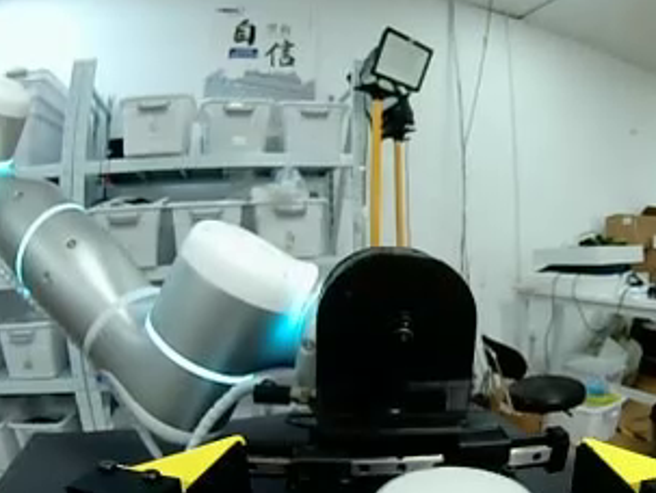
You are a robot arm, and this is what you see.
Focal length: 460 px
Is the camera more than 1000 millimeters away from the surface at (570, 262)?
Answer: Yes
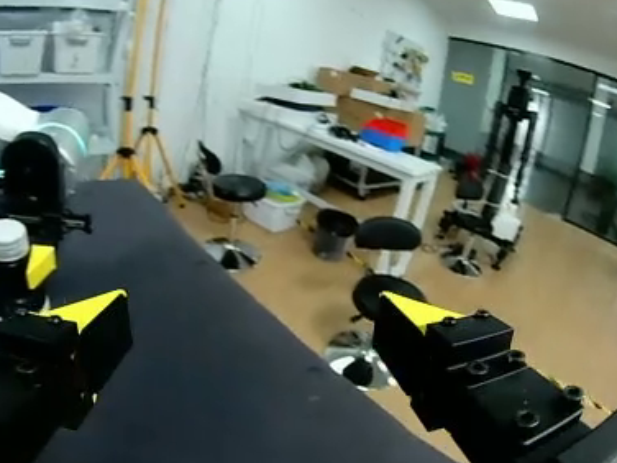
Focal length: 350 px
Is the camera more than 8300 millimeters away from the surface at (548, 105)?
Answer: No
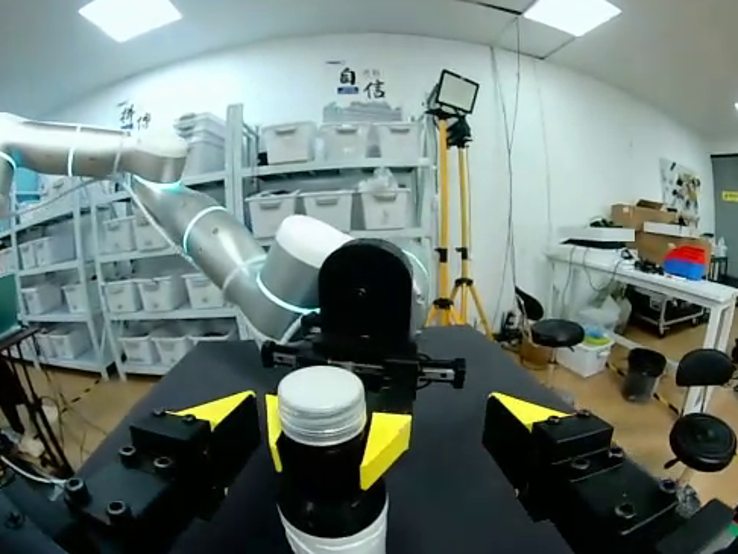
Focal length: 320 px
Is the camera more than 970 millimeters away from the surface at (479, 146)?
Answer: Yes
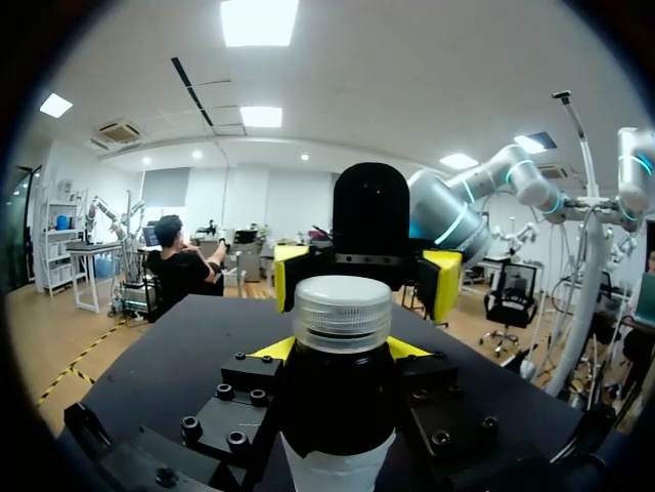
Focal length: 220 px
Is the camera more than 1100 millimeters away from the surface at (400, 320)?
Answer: No
